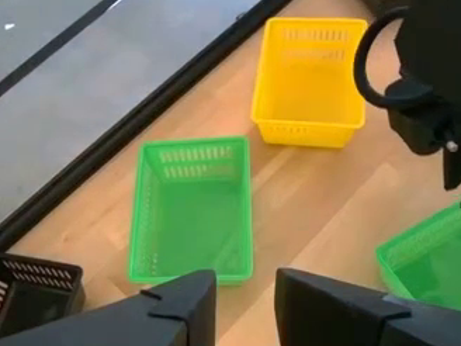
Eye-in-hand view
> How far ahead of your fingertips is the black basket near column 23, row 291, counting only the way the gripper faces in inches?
Around 12.5 in
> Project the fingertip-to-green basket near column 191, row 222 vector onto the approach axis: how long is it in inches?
Around 13.9 in
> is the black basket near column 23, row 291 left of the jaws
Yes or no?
Yes
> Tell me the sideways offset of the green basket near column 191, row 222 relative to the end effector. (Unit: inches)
0.8 in left
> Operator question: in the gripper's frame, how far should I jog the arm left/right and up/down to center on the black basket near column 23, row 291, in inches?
7.6 in left, 6.9 in down
